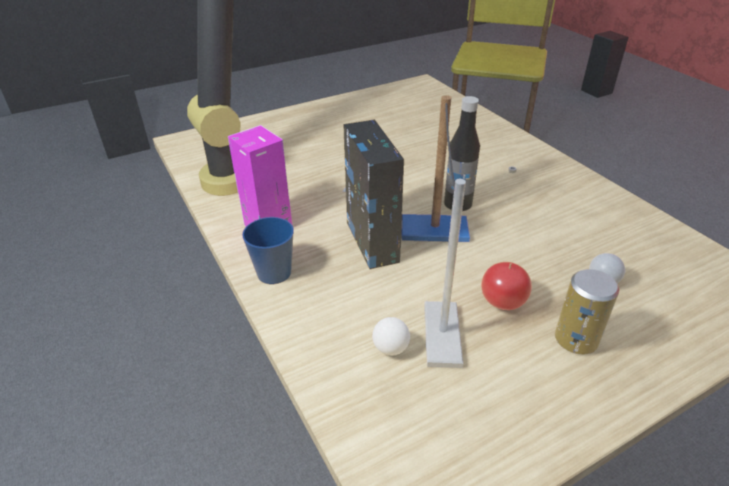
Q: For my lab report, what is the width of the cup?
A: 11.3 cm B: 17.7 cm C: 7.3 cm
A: C
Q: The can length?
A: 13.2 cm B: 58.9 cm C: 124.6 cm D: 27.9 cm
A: A
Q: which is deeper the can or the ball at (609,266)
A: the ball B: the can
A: A
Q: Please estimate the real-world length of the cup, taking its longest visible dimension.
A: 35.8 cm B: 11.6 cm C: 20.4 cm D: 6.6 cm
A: B
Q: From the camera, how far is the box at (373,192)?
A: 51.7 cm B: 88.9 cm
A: B
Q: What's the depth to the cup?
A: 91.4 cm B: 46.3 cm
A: A
